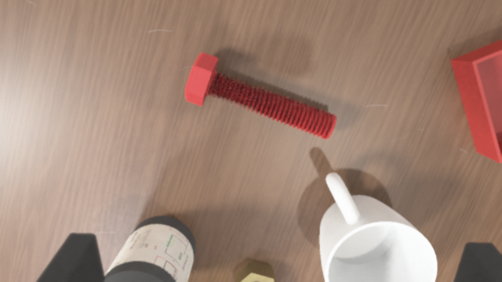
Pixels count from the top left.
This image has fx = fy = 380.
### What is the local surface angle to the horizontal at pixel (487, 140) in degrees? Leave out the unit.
90

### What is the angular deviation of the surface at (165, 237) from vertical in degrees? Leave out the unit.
0

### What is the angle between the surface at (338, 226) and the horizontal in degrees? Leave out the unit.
86

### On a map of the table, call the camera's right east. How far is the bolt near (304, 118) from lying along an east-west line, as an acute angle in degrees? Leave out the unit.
20

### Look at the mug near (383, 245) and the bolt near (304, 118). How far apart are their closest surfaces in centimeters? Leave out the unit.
2.4

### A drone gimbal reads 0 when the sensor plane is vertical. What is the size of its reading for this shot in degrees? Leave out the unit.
76

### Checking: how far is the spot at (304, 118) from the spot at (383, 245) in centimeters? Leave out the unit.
13.0

